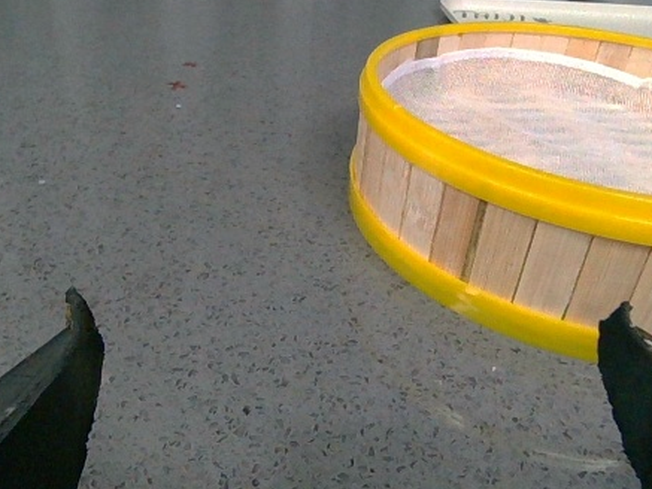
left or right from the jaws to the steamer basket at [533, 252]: Right.
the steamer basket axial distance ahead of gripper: 9 centimetres.
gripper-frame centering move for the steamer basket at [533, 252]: Right by 7 centimetres, then down by 4 centimetres.
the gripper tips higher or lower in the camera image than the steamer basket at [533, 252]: Lower.
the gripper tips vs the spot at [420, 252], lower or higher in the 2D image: Lower.
